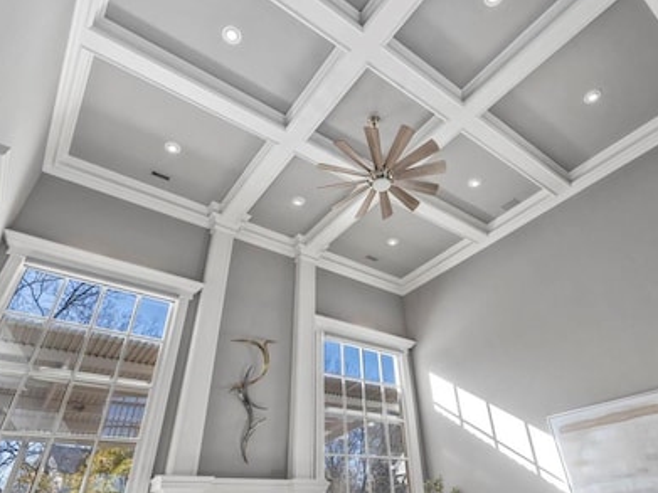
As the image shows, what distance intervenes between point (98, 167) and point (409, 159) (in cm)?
350

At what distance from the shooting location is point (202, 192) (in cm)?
534

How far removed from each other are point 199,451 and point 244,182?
2900 mm

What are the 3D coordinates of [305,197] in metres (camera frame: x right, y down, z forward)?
(-0.28, -0.63, 5.42)

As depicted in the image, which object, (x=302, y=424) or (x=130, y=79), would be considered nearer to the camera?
(x=130, y=79)

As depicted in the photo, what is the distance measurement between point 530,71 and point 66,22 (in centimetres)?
390

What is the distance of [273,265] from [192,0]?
11.0 feet

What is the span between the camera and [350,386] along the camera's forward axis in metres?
5.88

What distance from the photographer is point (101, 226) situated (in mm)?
4819

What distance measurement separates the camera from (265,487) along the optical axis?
4.43 meters

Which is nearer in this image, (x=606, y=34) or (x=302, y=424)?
(x=606, y=34)

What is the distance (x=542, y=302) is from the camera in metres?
5.01

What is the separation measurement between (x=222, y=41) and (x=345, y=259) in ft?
12.0

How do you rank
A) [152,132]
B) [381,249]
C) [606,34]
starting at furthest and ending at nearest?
1. [381,249]
2. [152,132]
3. [606,34]

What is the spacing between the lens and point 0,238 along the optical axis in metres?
4.08

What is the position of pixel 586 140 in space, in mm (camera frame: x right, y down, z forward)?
(2944, -1211, 4604)

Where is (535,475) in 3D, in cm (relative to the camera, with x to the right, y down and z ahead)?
(223, 245, 446)

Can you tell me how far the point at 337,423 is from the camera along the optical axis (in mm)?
5472

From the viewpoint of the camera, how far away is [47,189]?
465 centimetres

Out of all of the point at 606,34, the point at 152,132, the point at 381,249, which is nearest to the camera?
the point at 606,34

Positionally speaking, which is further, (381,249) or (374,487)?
(381,249)

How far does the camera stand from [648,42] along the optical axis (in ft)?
11.8

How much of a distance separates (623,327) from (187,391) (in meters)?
4.53
